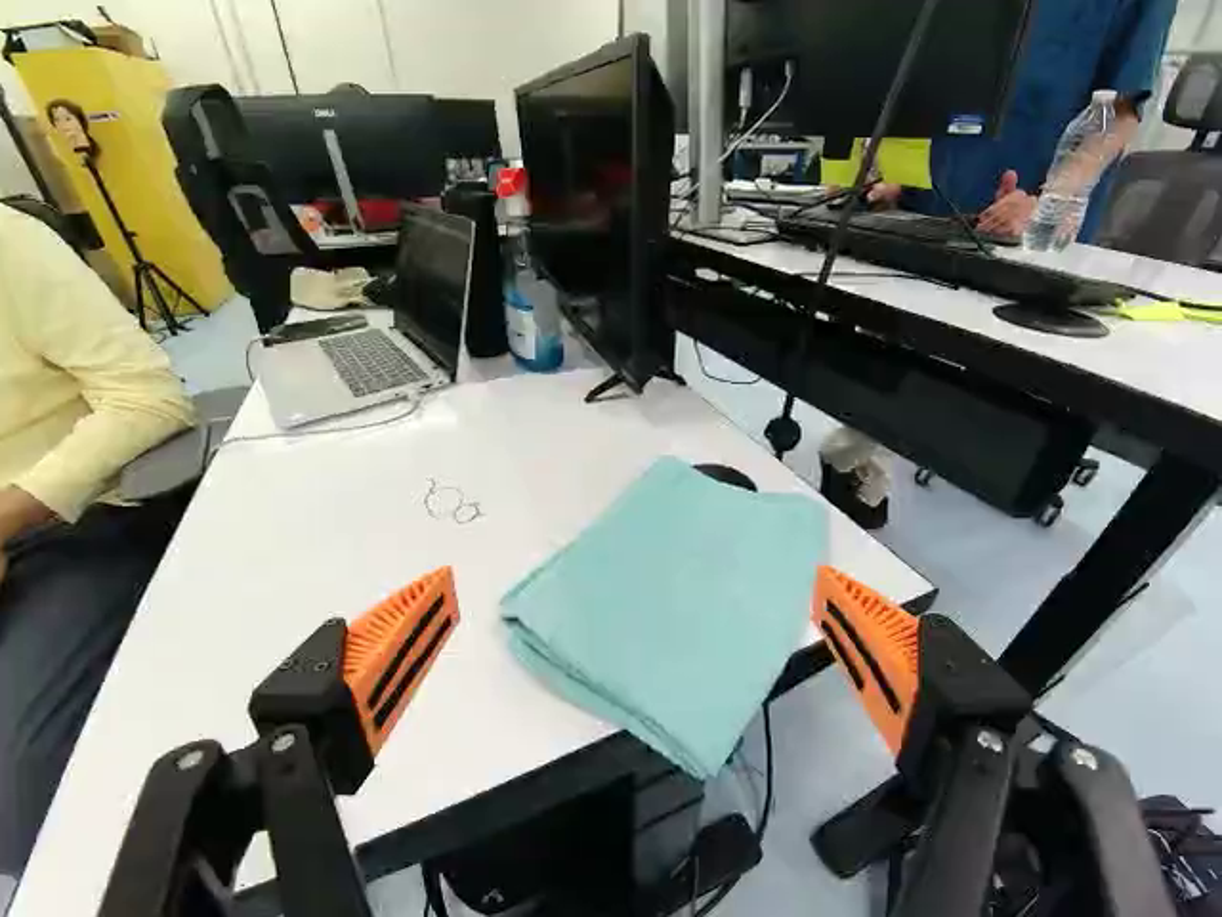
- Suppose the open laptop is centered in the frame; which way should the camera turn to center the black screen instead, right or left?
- Right.
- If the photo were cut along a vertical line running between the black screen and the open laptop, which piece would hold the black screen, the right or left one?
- Right.
